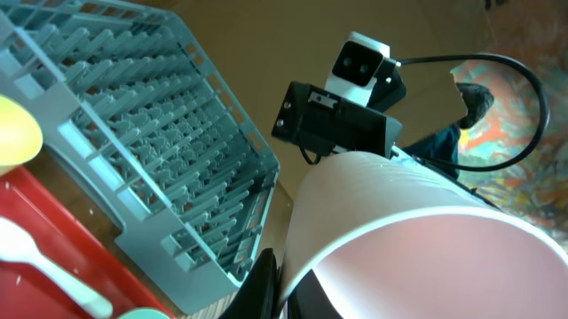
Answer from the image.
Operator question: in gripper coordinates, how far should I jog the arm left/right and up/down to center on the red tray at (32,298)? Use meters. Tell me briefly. Move 0.246 m left and 0.172 m down.
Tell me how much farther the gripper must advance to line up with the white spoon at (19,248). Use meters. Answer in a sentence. Projected onto the approach axis, the distance from the fingertips to the white spoon at (19,248) comes to 0.143 m.
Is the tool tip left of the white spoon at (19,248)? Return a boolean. False
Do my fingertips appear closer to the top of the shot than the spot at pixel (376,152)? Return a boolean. False.
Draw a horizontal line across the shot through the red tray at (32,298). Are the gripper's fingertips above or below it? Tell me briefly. In the shot, the gripper's fingertips are above the red tray at (32,298).
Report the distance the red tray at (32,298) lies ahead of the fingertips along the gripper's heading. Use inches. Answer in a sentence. Along where the gripper points, the separation between its tips and the red tray at (32,298) is 4.7 in.
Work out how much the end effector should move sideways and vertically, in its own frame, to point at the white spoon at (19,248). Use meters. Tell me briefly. It's 0.262 m left and 0.130 m down.
